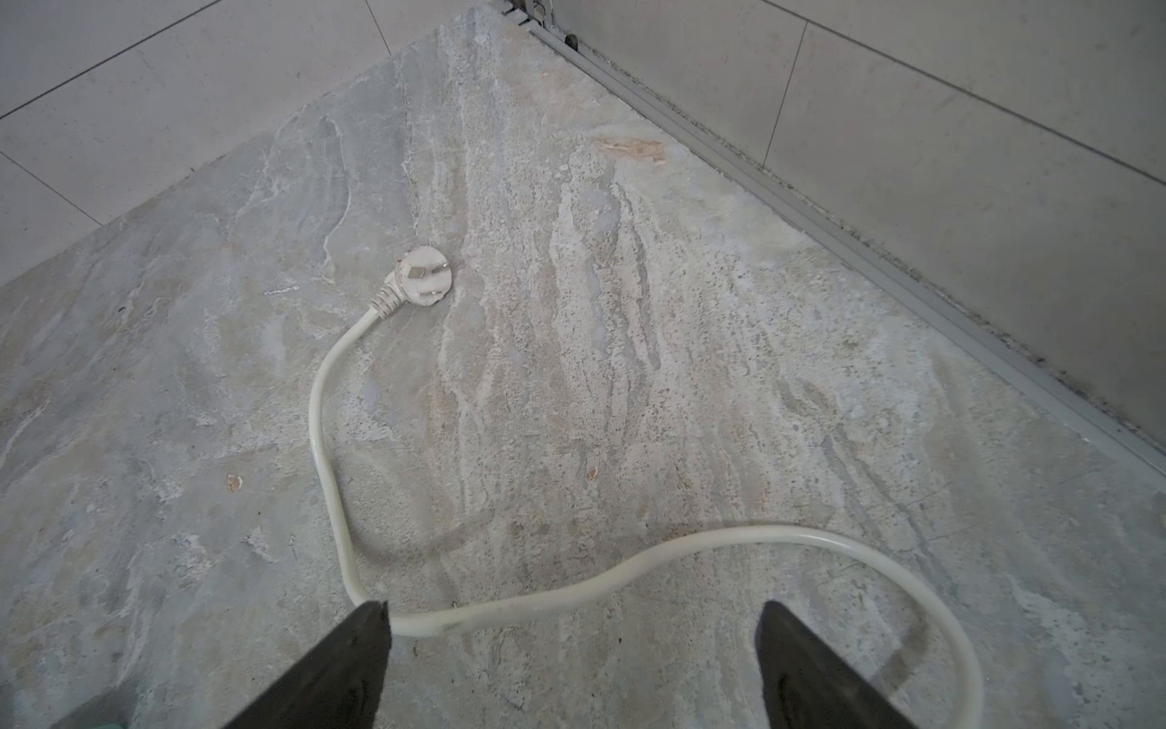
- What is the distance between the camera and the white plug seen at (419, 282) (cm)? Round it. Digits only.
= 24
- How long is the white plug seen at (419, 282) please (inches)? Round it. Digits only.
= 2
